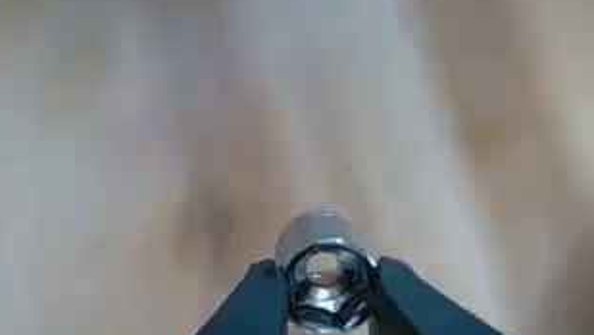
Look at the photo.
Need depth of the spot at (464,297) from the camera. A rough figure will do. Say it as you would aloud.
nineteen centimetres

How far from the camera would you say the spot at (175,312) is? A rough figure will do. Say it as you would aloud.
sixteen centimetres

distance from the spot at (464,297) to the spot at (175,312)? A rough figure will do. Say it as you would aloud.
eight centimetres

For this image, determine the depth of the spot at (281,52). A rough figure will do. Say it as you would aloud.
nineteen centimetres

